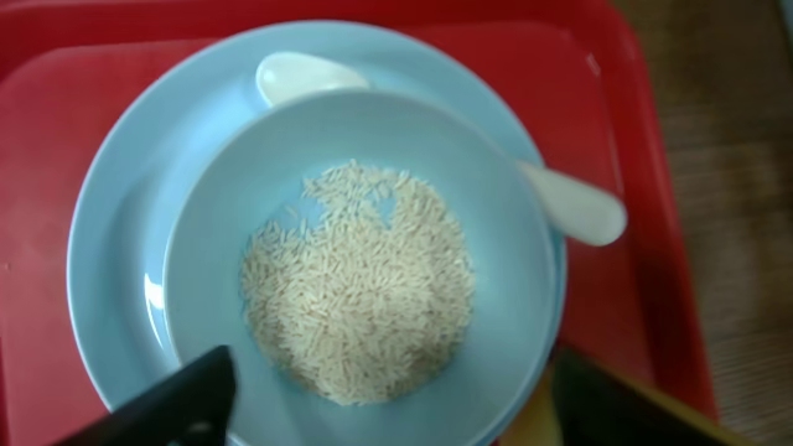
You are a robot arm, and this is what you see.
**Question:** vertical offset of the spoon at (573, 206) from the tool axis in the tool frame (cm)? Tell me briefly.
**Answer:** About 1.0 cm up.

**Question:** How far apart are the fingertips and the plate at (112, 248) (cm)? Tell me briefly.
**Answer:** It measures 12.1 cm.

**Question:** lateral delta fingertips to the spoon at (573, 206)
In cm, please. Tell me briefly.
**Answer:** About 6.9 cm to the right.

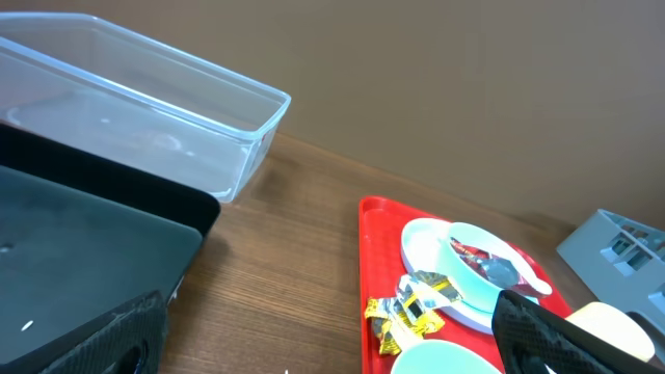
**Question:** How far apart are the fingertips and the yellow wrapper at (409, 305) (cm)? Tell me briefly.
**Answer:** It measures 23.3 cm.

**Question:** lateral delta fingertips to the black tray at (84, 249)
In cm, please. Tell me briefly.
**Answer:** About 20.1 cm to the left.

